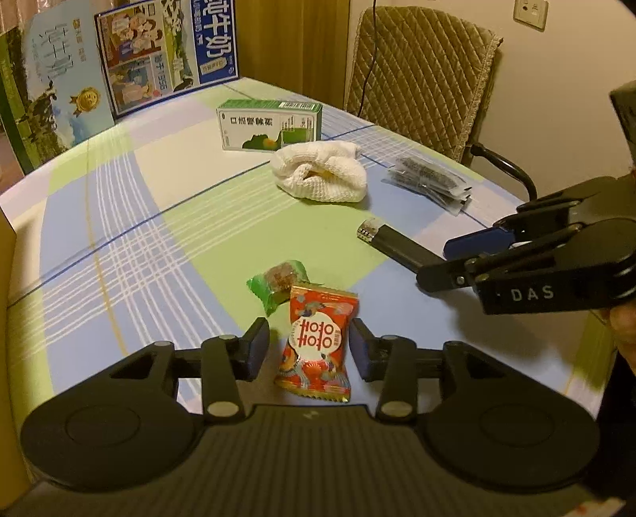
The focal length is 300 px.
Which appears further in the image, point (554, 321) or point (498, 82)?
point (498, 82)

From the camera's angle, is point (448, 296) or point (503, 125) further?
point (503, 125)

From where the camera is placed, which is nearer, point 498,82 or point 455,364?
point 455,364

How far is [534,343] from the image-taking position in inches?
6.36

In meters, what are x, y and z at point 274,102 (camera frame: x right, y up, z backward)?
(-0.041, 0.167, -0.302)

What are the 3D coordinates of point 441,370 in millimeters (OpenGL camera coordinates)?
(44, -39, -86)

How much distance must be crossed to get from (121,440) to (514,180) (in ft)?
2.984

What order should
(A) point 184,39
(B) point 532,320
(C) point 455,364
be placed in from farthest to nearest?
(A) point 184,39 → (B) point 532,320 → (C) point 455,364

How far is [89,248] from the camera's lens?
0.224m

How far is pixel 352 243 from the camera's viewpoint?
9.08 inches

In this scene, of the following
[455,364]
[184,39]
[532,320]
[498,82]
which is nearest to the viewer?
[455,364]

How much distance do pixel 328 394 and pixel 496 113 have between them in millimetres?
814

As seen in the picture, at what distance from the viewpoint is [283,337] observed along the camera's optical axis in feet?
0.574

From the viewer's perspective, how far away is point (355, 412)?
0.197 ft

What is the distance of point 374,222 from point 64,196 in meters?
0.379

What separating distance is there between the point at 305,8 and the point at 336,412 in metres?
0.936

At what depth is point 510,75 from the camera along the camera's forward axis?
1.715 ft

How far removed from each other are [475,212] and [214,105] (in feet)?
1.440

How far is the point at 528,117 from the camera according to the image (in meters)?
0.547

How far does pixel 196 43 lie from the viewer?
452 millimetres

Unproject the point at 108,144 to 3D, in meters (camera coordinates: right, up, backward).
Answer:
(-0.324, 0.171, -0.372)

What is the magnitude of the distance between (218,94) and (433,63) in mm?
544

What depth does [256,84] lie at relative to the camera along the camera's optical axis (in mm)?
532
